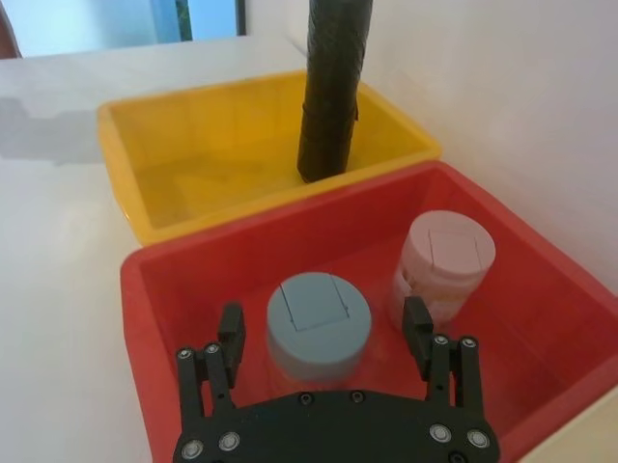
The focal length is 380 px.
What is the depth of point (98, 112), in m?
0.315
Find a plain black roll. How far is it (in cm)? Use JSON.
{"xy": [338, 21], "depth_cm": 25.2}
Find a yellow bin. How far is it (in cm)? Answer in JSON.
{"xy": [200, 158], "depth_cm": 38.5}
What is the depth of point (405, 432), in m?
0.098
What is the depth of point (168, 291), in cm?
23.2
